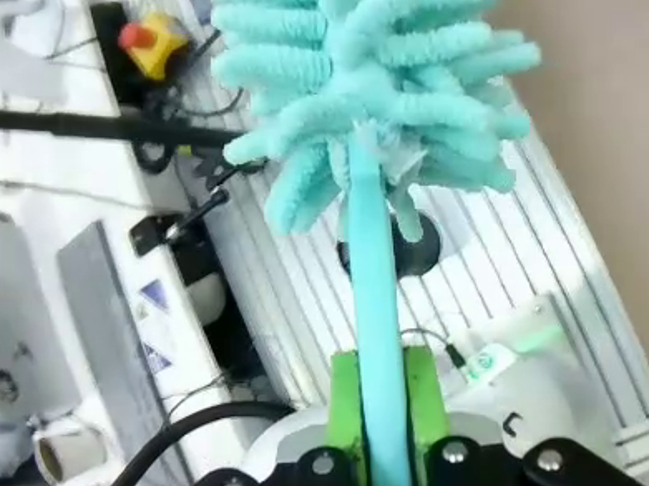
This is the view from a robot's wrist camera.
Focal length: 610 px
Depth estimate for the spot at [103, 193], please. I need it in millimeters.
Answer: 790 mm.
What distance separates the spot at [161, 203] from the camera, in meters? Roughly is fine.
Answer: 0.77 m.
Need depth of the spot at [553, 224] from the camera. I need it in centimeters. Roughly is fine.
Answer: 52 cm.
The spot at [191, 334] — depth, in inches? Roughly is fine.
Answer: 28 in.
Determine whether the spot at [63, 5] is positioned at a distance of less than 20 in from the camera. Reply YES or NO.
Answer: NO.
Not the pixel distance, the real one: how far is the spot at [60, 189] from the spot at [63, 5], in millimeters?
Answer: 284 mm.
